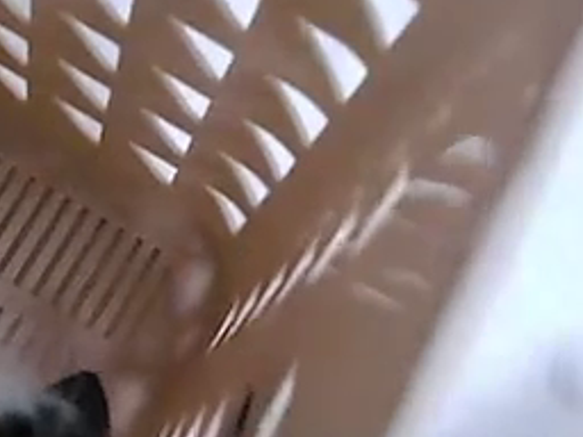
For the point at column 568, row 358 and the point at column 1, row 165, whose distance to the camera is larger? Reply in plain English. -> The point at column 568, row 358 is more distant.
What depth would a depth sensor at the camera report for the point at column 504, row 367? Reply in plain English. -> I'd say 9.0 inches.
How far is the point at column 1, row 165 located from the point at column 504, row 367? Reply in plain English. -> They're about 4.6 inches apart.
